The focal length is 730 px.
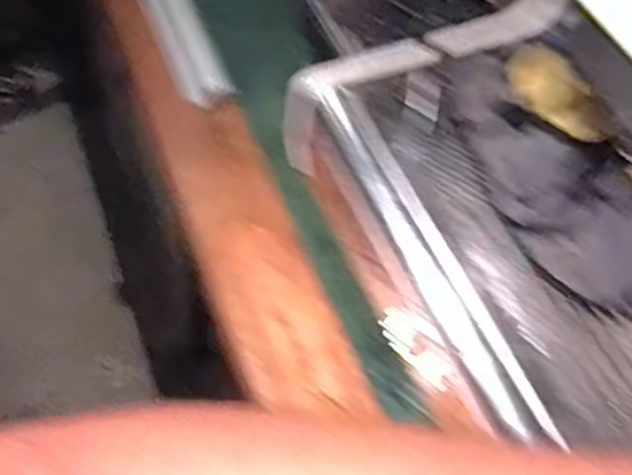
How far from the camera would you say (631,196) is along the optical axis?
0.526 m

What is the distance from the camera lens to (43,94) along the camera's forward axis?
1752mm

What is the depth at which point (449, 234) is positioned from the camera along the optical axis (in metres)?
0.538

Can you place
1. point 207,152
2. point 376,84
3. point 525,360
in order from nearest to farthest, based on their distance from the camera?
point 525,360 < point 376,84 < point 207,152

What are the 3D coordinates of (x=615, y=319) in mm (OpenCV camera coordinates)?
(184, 52, 492)

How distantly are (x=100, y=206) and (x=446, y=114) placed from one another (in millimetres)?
1315

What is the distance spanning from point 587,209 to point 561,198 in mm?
17

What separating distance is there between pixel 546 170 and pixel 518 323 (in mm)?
105

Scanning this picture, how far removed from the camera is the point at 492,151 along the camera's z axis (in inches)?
21.20

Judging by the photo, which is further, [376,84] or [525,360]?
[376,84]

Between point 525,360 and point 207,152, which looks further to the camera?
point 207,152

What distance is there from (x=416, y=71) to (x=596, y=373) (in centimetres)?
24.4

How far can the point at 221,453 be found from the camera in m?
0.222

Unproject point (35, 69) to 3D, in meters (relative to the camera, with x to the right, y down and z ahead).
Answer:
(-0.706, -0.421, 1.770)

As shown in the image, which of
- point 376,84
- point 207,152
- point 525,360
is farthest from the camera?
point 207,152

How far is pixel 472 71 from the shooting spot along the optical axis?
56.7 cm

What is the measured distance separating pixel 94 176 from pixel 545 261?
54.65 inches

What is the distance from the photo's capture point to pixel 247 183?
26.02 inches

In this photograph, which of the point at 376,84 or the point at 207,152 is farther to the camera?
the point at 207,152

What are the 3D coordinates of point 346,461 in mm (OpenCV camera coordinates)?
(8, 65, 213)

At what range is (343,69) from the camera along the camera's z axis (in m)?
0.566

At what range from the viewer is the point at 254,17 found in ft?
2.876

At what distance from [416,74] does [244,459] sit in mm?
404
